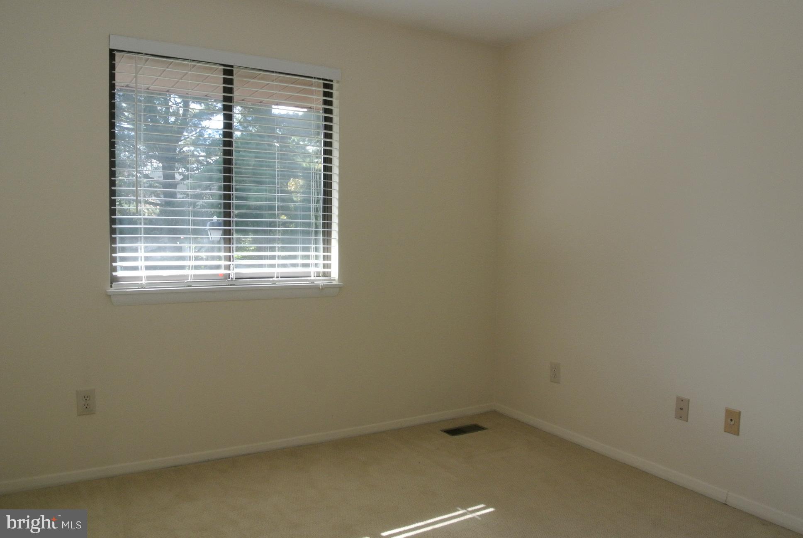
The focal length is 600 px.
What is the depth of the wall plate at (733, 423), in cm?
271.7
